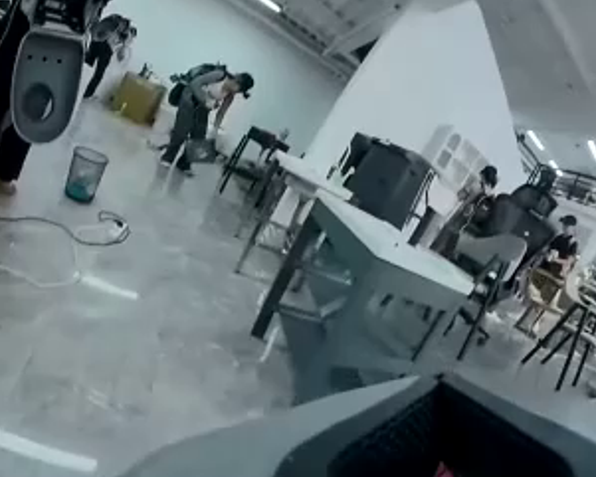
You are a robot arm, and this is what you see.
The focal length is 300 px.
Report the depth value at the surface at (x=258, y=398). Around 1.14 meters.
From the viewpoint of this shot, is the surface at (x=442, y=284) under 0.58 meters away? (yes/no) No.
How far does the surface at (x=303, y=349) lie from the point of view of this shot? Around 1.27 meters.
Any idea how far the surface at (x=303, y=349) is from the surface at (x=155, y=204)? Around 1.74 meters.
which is deeper the surface at (x=155, y=204) or the surface at (x=183, y=155) The surface at (x=183, y=155).
From this vantage point, how far off is the surface at (x=406, y=359)? Around 0.92 meters.
How far from the camera would you say the surface at (x=276, y=392) is? Around 1.20 meters.
